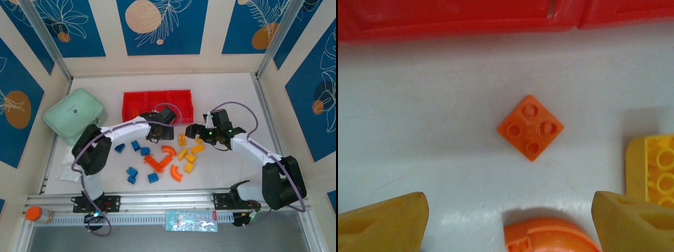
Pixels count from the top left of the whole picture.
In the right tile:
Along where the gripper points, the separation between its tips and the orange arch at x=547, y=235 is 2.2 cm.
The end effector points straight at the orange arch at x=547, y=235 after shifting 2.6 cm to the right and 5.2 cm down.
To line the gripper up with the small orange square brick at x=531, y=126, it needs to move 1.3 cm to the right.
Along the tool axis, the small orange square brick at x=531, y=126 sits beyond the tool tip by 4.7 cm.
